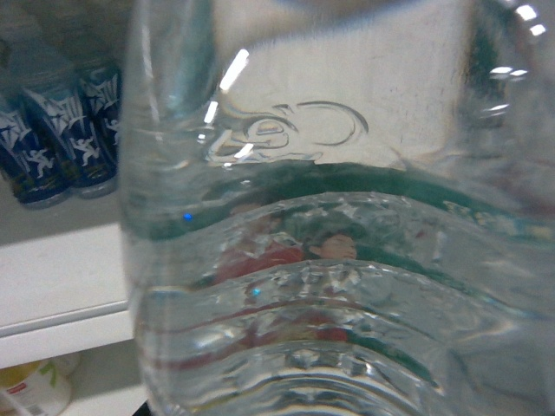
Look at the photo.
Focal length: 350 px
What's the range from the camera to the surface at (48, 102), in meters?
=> Estimated at 0.399 m.
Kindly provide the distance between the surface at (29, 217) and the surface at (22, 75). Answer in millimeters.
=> About 179 mm, straight-line.
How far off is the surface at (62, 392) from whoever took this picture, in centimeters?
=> Roughly 53.7 cm.
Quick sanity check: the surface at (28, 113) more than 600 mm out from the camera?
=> No.
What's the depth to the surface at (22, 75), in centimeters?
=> The camera is 39.3 cm from the surface at (22, 75).
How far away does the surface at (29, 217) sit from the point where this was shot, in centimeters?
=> I'd estimate 45.9 cm.
